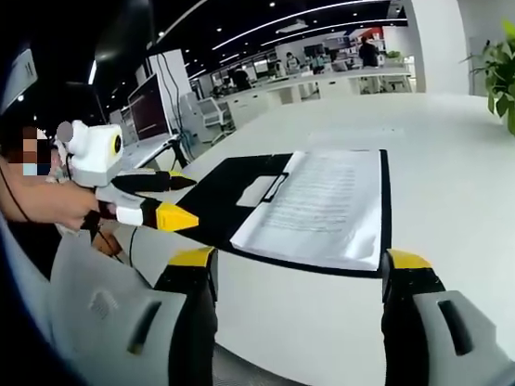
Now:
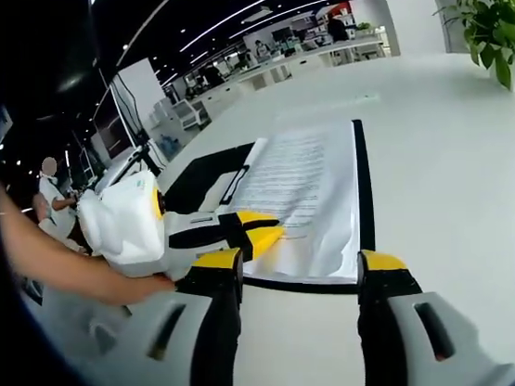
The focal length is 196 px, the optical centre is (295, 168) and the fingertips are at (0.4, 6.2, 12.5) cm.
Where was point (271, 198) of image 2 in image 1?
[310, 200]
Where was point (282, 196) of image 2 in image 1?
[320, 200]
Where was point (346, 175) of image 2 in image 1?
[373, 192]
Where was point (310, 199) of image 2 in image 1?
[344, 206]
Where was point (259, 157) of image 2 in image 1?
[298, 167]
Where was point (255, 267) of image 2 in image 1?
[294, 252]
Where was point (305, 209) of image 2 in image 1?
[339, 212]
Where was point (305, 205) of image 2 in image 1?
[339, 209]
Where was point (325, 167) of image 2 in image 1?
[356, 184]
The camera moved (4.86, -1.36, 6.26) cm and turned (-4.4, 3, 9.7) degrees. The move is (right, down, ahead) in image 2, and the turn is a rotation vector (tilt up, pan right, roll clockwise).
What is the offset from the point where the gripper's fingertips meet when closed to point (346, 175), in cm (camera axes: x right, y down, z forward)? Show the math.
In image 1: (373, 192)
Lens distortion: too large to triangulate
Estimated depth ≈ 24.5 cm
Right of the camera ≈ 6.5 cm
Down from the camera ≈ 1.0 cm
Offset = (right, down, depth) − fingertips = (6.5, 1.0, 24.5) − (0.4, 6.2, 12.5) = (6.1, -5.2, 12.0) cm
If I closed now, would that point be between the fingertips? no
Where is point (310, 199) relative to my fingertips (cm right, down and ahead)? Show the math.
In image 1: (344, 206)
Lens distortion: too large to triangulate
Estimated depth ≈ 23.4 cm
Right of the camera = (x − centre x) × depth / focal length = (310 − 295) × 23.4 / 196 = 1.8 cm
Down from the camera = (y − centre y) × depth / focal length = (199 − 168) × 23.4 / 196 = 3.7 cm
Offset = (right, down, depth) − fingertips = (1.8, 3.7, 23.4) − (0.4, 6.2, 12.5) = (1.4, -2.5, 10.9) cm
If I closed now, would that point be between the fingertips? no
